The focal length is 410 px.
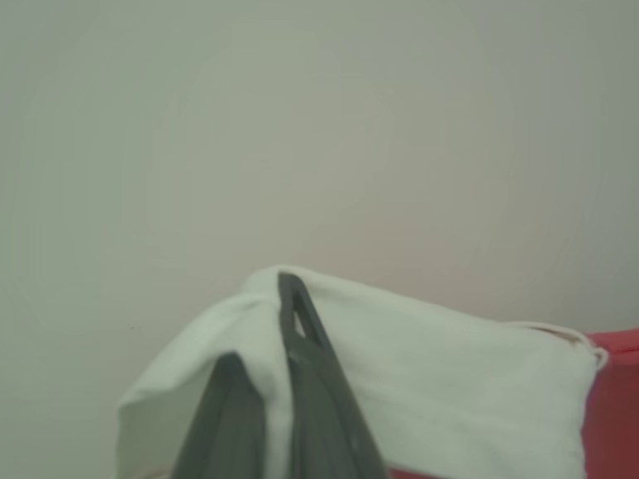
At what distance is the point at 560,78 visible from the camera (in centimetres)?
37.1

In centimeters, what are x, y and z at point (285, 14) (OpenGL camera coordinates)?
(-2.3, 14.9, -27.4)

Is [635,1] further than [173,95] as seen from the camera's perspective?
Yes

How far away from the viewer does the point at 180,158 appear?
0.248m

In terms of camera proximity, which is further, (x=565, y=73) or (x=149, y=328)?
(x=565, y=73)

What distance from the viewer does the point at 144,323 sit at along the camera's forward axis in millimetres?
246

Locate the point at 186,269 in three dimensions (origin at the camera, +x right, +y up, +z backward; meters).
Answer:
(-0.088, -0.020, -0.256)

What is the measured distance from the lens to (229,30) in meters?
0.255

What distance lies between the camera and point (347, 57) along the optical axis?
30.0 centimetres

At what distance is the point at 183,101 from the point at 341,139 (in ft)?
0.382

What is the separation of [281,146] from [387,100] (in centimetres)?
9.5

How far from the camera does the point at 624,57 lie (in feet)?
1.257

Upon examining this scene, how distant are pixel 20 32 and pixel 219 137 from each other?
4.82 inches

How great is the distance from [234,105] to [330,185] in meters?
0.089

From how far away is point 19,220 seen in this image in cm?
20.8

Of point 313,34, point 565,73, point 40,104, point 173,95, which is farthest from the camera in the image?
point 565,73

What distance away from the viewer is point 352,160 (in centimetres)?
31.2

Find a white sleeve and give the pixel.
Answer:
[457,389]
